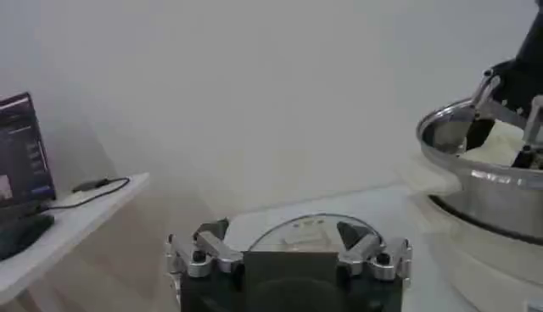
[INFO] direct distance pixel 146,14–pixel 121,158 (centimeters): 40.1
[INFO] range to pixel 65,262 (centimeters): 102.9
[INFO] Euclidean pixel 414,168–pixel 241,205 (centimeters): 53.9
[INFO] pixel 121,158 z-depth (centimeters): 81.1
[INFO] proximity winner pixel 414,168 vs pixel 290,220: pixel 414,168
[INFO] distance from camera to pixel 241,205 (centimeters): 79.9
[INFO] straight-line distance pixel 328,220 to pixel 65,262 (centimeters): 100.5
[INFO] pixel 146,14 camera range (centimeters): 65.1
